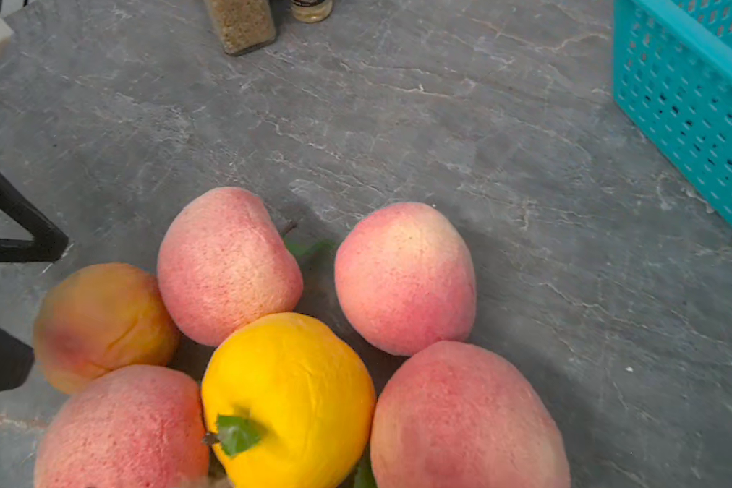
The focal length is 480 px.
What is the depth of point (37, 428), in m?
0.273
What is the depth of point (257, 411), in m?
0.198
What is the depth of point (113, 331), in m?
0.240
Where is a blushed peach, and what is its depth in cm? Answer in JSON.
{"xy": [403, 265], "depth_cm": 22.9}
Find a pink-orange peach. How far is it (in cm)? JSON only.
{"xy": [471, 464], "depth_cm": 17.4}
